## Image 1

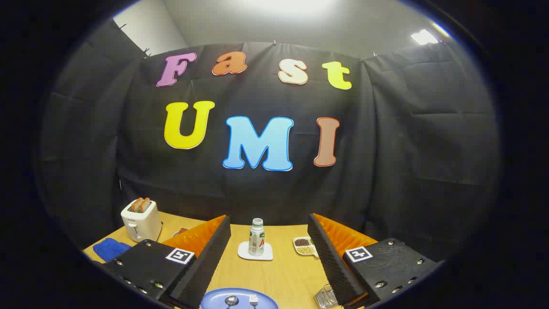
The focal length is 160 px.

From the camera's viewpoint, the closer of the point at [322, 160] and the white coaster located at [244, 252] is the white coaster located at [244, 252].
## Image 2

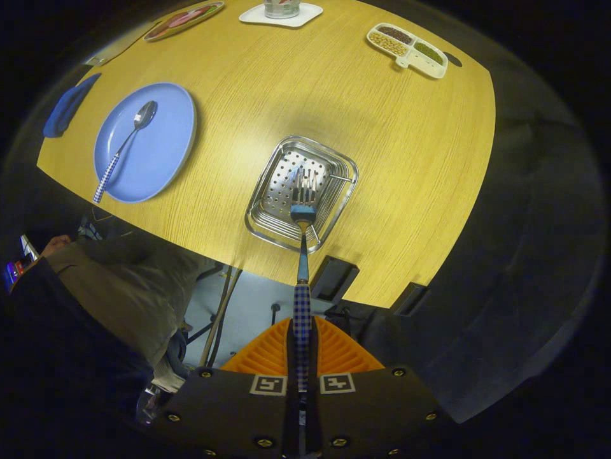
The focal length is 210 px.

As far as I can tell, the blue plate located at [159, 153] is 22.8 cm from the camera.
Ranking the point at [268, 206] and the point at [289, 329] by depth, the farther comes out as the point at [268, 206].
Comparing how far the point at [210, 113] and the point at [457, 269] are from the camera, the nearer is the point at [210, 113].
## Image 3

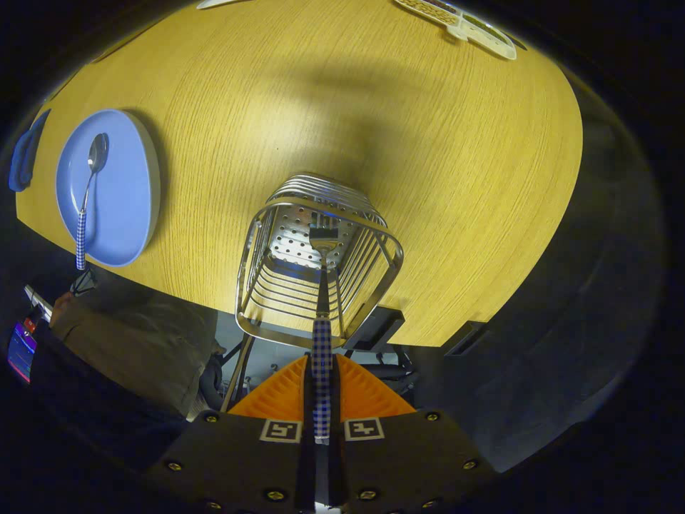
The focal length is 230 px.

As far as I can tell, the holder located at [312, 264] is 23.5 cm from the camera.
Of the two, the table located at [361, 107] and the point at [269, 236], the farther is the point at [269, 236].
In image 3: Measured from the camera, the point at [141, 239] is 19.0 cm away.
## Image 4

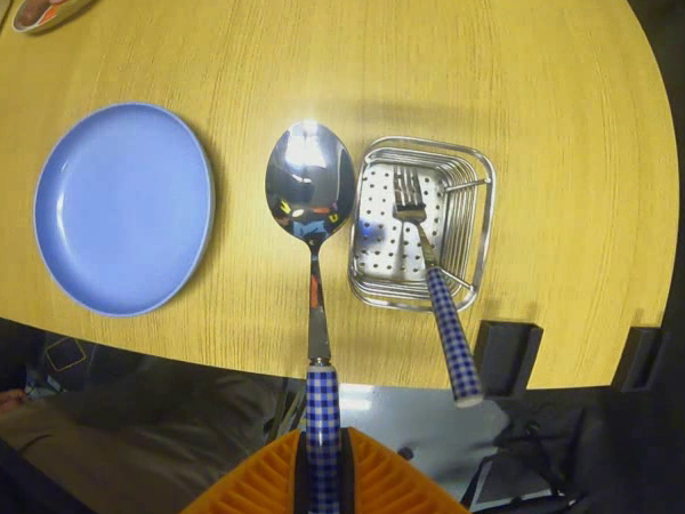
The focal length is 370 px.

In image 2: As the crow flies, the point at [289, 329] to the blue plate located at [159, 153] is 30.4 cm.
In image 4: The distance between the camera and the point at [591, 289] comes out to 29.6 cm.
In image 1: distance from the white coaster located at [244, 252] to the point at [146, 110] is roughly 95.5 cm
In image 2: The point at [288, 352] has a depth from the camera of 8.9 cm.
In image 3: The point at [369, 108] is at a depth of 15.9 cm.
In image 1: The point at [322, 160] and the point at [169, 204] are 87.0 cm apart.
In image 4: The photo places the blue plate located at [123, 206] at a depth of 29.6 cm.
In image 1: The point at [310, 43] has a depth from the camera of 73.8 cm.
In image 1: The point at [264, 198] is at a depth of 74.3 cm.
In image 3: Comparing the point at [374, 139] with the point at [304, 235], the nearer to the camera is the point at [374, 139].
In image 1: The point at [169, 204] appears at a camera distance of 68.0 cm.
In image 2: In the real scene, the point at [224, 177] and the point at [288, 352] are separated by 25.2 cm, point to point.
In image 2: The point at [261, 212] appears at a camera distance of 26.8 cm.
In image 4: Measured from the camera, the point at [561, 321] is 30.0 cm away.
